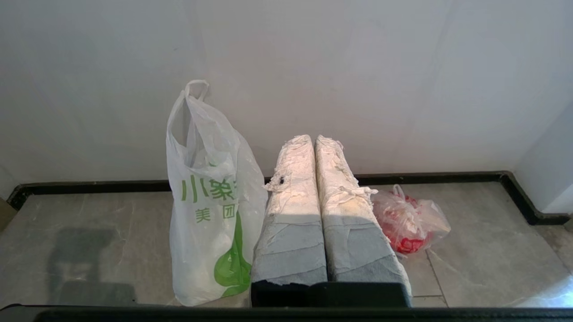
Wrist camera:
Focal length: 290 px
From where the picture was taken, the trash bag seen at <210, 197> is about 0.656 m away.
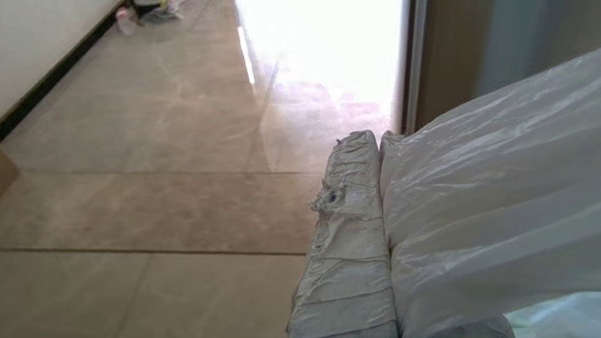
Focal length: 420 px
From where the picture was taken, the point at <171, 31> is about 1.759 m away.
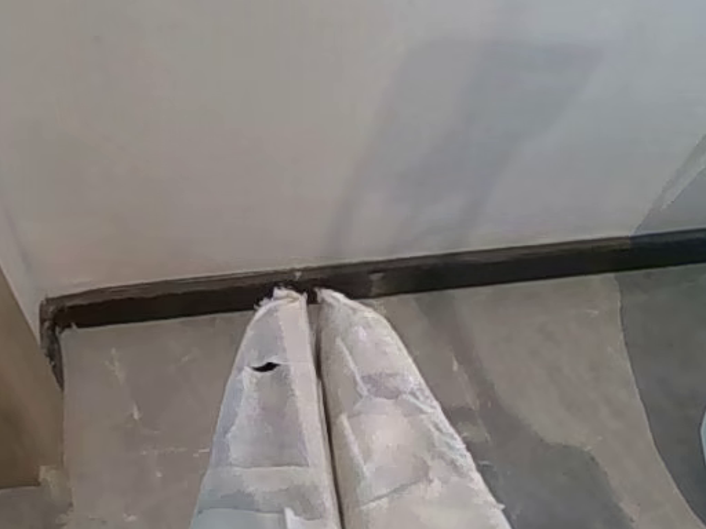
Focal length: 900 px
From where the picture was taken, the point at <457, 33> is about 0.603 m away.
